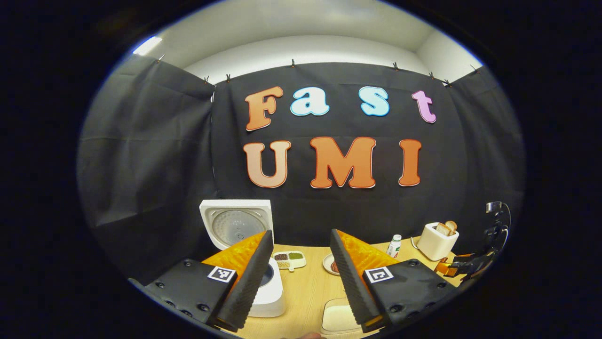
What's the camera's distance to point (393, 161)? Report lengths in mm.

699 millimetres

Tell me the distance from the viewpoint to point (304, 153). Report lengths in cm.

84.4 centimetres

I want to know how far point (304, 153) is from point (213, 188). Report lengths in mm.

750 millimetres

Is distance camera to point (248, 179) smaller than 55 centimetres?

no

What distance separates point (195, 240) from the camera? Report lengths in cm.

72.5 centimetres

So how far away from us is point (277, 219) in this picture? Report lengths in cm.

91.4 centimetres

